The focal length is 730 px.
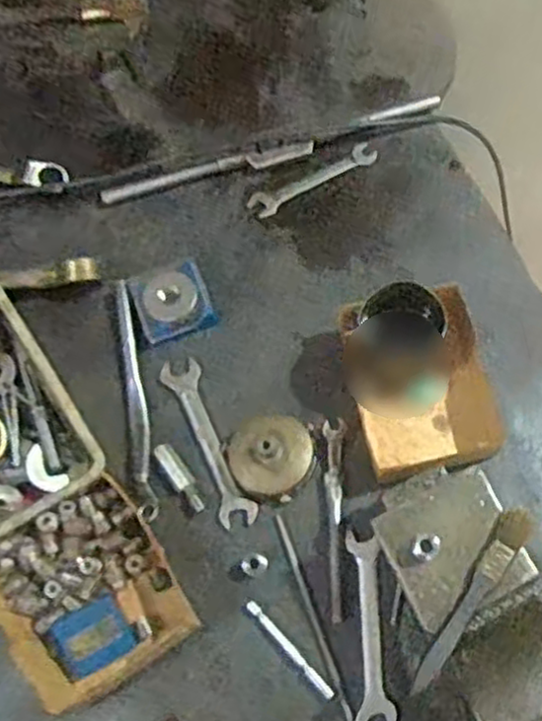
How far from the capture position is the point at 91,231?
80.4 centimetres

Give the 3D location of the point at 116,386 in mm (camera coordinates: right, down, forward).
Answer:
(-140, 27, 758)

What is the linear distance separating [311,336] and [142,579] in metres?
0.274

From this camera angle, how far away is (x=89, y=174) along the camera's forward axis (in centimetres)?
84.2

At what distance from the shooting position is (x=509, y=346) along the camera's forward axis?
0.724 metres

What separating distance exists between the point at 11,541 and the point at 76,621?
88 mm

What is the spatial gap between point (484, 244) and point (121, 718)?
0.565 m

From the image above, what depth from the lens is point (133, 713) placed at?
65.1 cm

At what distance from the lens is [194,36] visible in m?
0.897

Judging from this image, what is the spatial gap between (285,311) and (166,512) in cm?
22.7

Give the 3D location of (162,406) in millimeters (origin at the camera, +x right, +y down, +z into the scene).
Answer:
(-96, 46, 741)

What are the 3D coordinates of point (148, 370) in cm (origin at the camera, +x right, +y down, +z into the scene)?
(-11.0, 1.1, 75.4)

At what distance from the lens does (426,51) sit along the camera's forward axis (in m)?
1.464

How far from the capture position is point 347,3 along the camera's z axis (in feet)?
2.957

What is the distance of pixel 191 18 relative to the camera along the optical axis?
906mm

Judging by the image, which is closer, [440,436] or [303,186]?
[440,436]

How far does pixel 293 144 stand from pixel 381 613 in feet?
1.639

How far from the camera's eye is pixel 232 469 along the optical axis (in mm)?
704

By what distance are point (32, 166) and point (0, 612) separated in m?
0.447
